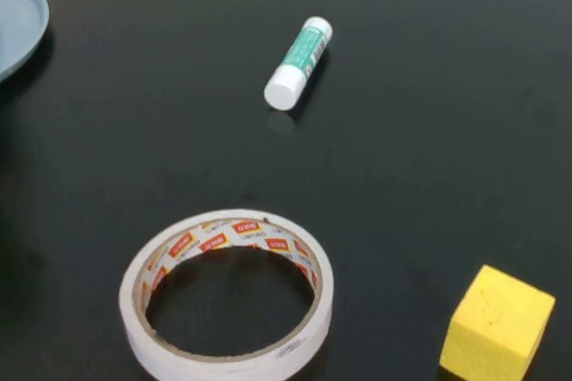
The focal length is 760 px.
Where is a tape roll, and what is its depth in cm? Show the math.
Location: (255, 371)
Endpoints: (126, 329), (333, 277)
Apparent size = √((333 - 126)² + (329 - 277)²) = 213 px
Actual size ≈ 9.2 cm
Depth = focal length · actual size / apparent size = 760 · 9.2 / 213 = 32.8 cm
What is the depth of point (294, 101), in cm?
47.5
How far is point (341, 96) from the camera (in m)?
0.49
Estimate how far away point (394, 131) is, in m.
0.47
